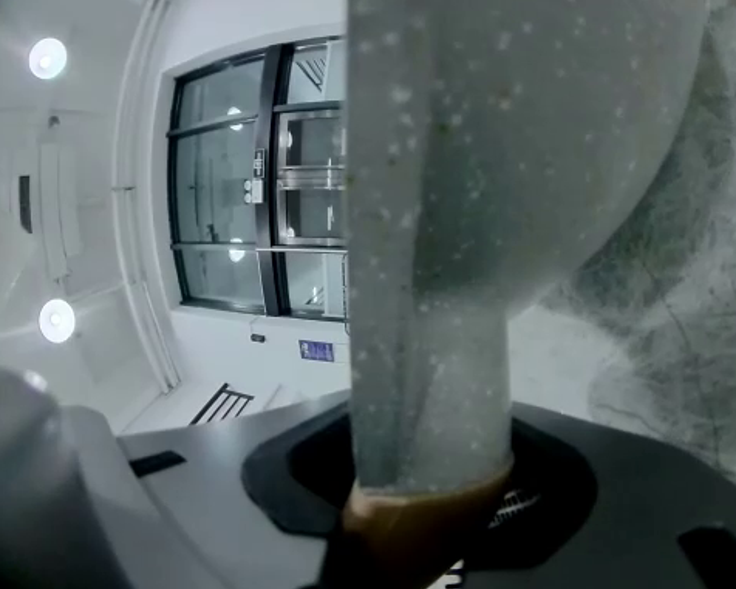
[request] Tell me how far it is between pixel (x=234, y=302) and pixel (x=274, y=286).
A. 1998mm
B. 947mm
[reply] B
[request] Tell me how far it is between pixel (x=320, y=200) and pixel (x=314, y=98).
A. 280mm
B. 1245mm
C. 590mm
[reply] B
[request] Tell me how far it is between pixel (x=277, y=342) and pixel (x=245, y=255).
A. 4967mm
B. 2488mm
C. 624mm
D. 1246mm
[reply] D
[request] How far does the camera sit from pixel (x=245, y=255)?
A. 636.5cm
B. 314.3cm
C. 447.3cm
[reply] B
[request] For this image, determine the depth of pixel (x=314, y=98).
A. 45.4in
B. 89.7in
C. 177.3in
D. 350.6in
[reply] B
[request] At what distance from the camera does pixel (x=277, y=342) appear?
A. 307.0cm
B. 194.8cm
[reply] A
